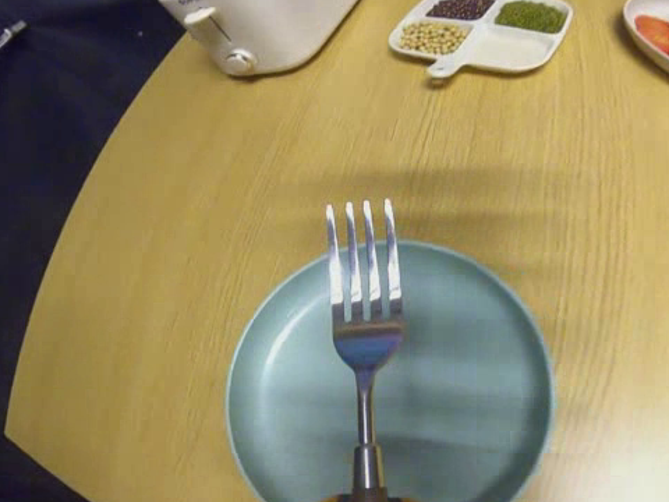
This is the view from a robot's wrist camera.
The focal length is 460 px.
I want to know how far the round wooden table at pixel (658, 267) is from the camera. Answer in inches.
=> 9.3
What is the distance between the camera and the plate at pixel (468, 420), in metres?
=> 0.237
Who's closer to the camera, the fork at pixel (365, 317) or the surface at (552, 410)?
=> fork at pixel (365, 317)
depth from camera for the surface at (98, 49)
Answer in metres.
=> 0.812
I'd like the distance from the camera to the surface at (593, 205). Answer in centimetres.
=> 27.4
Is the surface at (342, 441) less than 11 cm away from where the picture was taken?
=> no
